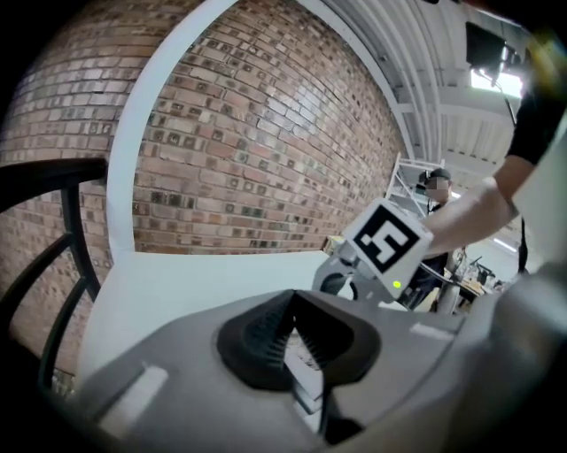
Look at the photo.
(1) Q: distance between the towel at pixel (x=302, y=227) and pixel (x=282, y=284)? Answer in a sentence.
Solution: I'd need a view that shows the towel, and this one doesn't.
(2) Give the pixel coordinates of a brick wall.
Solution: (x=265, y=133)
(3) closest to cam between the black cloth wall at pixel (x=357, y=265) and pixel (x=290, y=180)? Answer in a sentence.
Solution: I don't see the black cloth wall anywhere in the frame.
